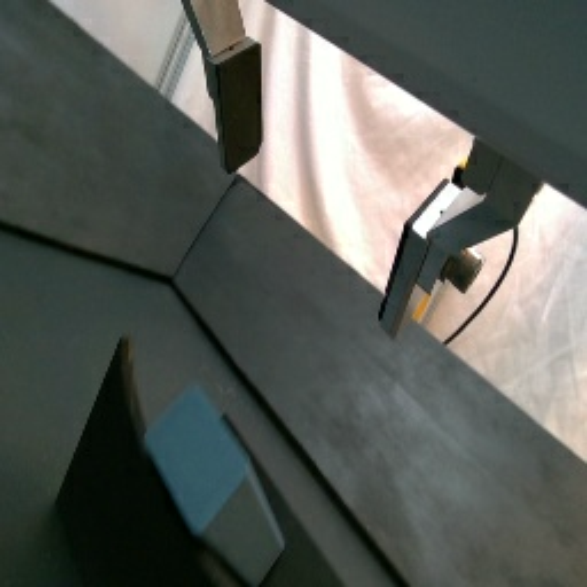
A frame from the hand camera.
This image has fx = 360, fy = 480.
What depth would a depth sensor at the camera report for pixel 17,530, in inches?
about 6.3 in

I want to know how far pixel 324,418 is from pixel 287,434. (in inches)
about 1.6 in

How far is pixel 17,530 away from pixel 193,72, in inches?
about 36.4 in

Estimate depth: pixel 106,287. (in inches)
about 15.0 in

